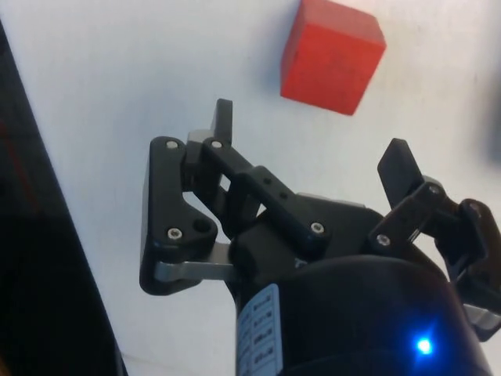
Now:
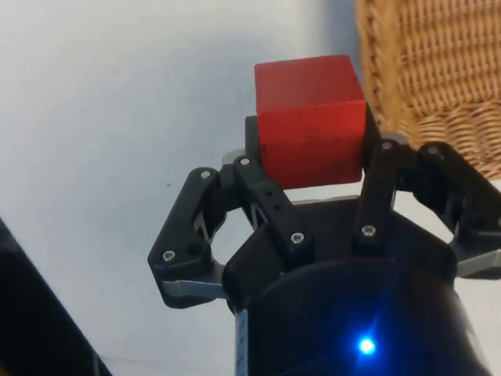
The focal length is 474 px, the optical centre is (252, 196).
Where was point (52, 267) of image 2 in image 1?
[101, 244]
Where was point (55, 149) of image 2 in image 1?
[153, 111]
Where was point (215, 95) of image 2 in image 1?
hidden
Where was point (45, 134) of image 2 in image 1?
[148, 92]
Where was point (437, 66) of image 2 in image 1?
out of view
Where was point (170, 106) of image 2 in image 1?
hidden
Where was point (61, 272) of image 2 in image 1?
[109, 250]
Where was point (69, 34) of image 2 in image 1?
out of view
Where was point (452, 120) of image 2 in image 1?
out of view
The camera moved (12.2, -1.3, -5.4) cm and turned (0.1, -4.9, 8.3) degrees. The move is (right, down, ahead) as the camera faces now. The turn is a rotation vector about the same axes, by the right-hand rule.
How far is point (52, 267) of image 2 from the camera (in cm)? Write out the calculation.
In image 1: (101, 244)
Lens distortion: small
Corrected for the turn = (101, 244) rotated by (-0.1, 4.9, -8.3) degrees = (153, 262)
Shift in x = 153 − 52 = 101 px
Pixels from centre = 153 − 252 = -99 px
Depth = (focal length × move right − pixels from centre × move ahead) ÷ shift = (474 × 12.2 − (-99) × (-5.4)) ÷ 101 = (5782.8 − 534.6) ÷ 101 = 5248.2 ÷ 101 = 52.0 cm
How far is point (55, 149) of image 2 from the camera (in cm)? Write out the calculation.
In image 1: (153, 111)
Lens distortion: small
Corrected for the turn = (153, 111) rotated by (-0.1, 4.9, -8.3) degrees = (184, 125)
Shift in x = 184 − 55 = 129 px
Pixels from centre = 184 − 252 = -68 px
Depth = (focal length × move right − pixels from centre × move ahead) ÷ shift = (474 × 12.2 − (-68) × (-5.4)) ÷ 129 = (5782.8 − 367.2) ÷ 129 = 5415.6 ÷ 129 = 42.0 cm
